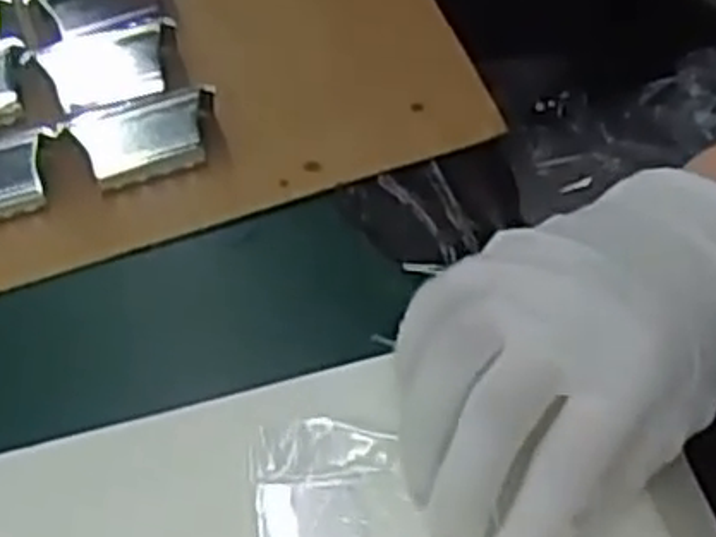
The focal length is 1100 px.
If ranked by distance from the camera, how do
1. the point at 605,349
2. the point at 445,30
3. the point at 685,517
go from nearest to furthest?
the point at 605,349
the point at 685,517
the point at 445,30

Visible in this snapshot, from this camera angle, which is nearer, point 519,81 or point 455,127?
point 455,127

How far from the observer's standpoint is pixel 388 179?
46.3 cm

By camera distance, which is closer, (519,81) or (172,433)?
(172,433)

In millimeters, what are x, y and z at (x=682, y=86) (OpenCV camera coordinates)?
(198, -110, 699)

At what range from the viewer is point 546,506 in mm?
333

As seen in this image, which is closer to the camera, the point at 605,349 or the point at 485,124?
the point at 605,349

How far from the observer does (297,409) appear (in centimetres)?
39.3

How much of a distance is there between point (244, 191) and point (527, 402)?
179mm

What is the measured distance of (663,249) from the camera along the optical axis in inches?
14.54

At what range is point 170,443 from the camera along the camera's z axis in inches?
15.23

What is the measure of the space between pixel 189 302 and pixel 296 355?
0.051 meters

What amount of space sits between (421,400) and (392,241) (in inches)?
4.31

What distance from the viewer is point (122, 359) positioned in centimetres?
41.2

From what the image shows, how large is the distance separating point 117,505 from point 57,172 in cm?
15.7

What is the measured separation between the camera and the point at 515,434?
0.334 m

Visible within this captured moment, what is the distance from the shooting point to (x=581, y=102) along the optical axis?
62.8 cm

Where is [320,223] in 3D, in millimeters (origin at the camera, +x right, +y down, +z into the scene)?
(-16, -18, 452)

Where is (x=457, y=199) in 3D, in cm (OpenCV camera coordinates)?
(4.0, -2.8, 45.8)

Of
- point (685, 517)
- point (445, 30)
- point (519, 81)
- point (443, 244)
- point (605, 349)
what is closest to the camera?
point (605, 349)

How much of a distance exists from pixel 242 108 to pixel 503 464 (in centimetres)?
23.0

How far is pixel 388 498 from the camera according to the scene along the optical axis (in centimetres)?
36.9
